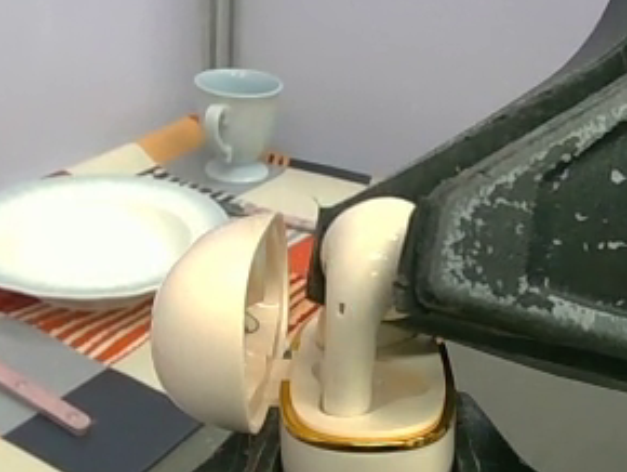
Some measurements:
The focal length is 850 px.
The estimated depth of pixel column 48, row 263 from the camera is 0.668 metres.
The scene depth at pixel column 258, row 83 is 0.883 metres.
The z-distance from the camera to pixel column 625, row 109 is 0.098 metres.
The distance from the camera to pixel column 513, row 208 is 0.090 metres.
